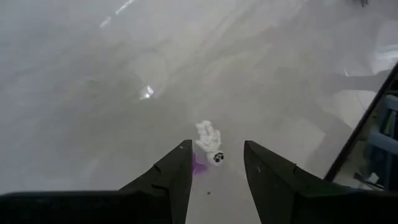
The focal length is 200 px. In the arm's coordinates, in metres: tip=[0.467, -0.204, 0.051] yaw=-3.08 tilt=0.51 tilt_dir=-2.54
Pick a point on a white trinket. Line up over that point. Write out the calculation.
White trinket: pixel (209, 138)
Going straight down, the gripper lands at: (186, 133)
Error right in the picture ≈ 0.020 m
Error up in the picture ≈ -0.006 m
Picture right, in the arm's axes = (cos(yaw), sin(yaw)) = (cos(-3.08), sin(-3.08)) = (-0.998, -0.062)
Picture up, in the arm's axes = (-sin(yaw), cos(yaw)) = (0.062, -0.998)
Move = error right × picture right + error up × picture up = 0.020 × (-0.998, -0.062) + (-0.006) × (0.062, -0.998) = (-0.020, 0.005) m
Target = tip + move = (0.467, -0.204) + (-0.020, 0.005) = (0.447, -0.199) m
Length of the move = √((-0.020)² + 0.005²) = 0.021 m
Already lined up (within 0.02 m)? 0.021 ≥ 0.02, so no
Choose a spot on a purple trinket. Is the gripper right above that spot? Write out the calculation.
Purple trinket: pixel (198, 165)
Going straight down, the gripper lands at: (186, 133)
Error right in the picture ≈ 0.010 m
Error up in the picture ≈ -0.027 m
Picture right, in the arm's axes = (cos(yaw), sin(yaw)) = (cos(-3.08), sin(-3.08)) = (-0.998, -0.062)
Picture up, in the arm's axes = (-sin(yaw), cos(yaw)) = (0.062, -0.998)
Move = error right × picture right + error up × picture up = 0.010 × (-0.998, -0.062) + (-0.027) × (0.062, -0.998) = (-0.012, 0.026) m
Target = tip + move = (0.467, -0.204) + (-0.012, 0.026) = (0.455, -0.178) m
Length of the move = √((-0.012)² + 0.026²) = 0.029 m
Lined up (within 0.02 m)? 0.029 ≥ 0.02, so no
